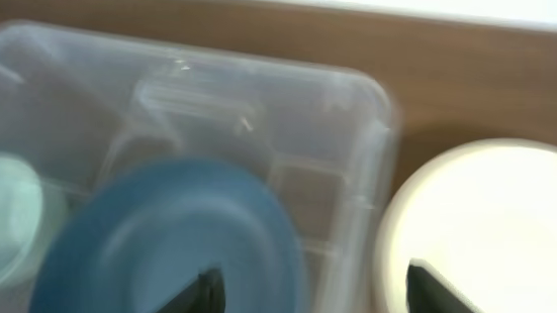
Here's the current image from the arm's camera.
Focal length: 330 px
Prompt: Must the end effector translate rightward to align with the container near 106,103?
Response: no

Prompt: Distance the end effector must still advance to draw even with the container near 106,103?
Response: About 21.2 centimeters, forward only.

